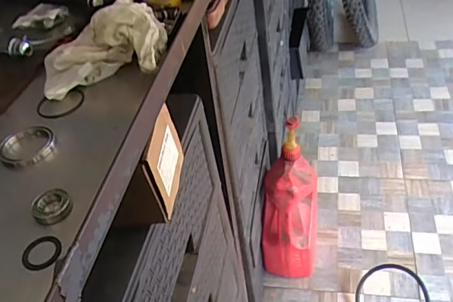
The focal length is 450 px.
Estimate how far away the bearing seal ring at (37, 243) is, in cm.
27.1
